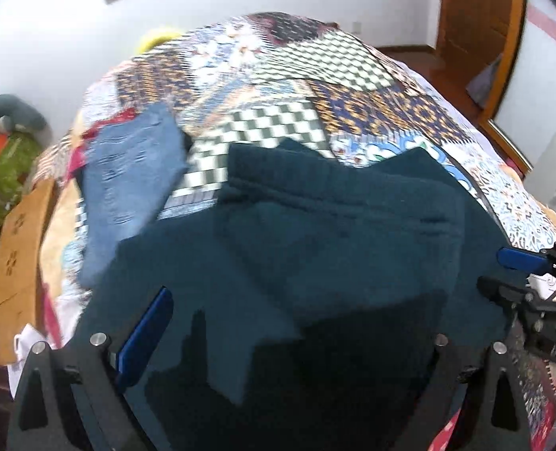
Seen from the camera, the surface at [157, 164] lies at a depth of twenty-nine centimetres.
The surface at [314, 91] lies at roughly thirty centimetres from the camera.
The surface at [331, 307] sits thirteen centimetres from the camera.
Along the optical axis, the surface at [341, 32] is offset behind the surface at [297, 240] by twenty-four centimetres.
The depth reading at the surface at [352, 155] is twenty-seven centimetres.
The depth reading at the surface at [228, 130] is twenty-six centimetres.
